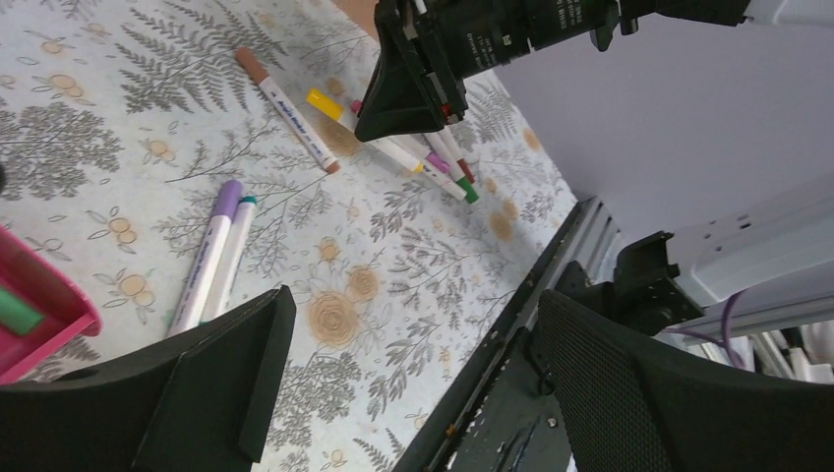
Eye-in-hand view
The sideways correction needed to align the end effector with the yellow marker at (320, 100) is 8.3 cm left.
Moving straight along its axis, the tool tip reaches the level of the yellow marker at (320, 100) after 24.2 cm.
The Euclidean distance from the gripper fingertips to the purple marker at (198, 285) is 16.3 cm.
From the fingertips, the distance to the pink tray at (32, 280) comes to 17.2 cm.
